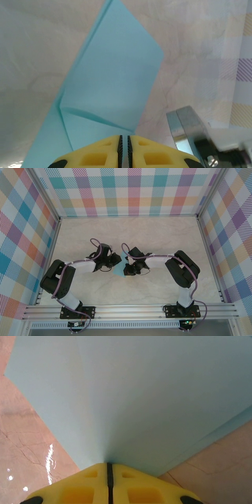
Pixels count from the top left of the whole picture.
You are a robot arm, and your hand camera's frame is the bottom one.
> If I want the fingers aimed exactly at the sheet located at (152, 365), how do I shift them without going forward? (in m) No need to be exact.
Move 0.01 meters right and 0.05 meters up to align with the sheet located at (152, 365).
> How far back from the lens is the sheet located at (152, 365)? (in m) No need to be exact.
0.07 meters, roughly.
